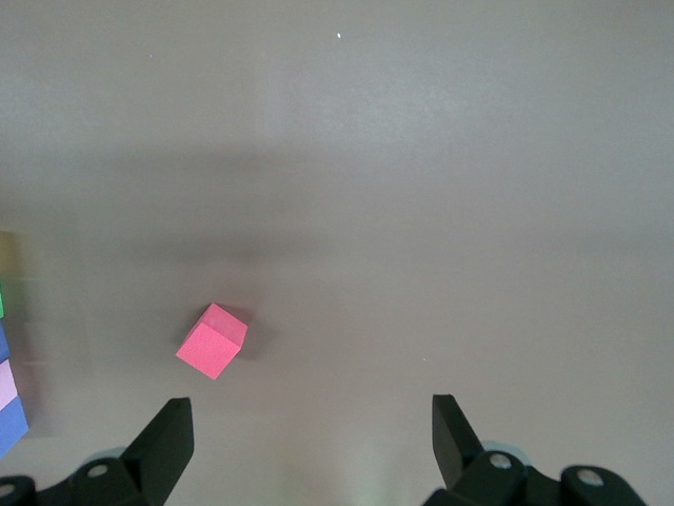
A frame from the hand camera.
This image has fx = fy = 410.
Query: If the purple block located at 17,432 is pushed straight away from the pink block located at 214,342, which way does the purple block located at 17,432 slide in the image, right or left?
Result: left
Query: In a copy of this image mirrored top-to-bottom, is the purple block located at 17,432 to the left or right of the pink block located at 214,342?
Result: left
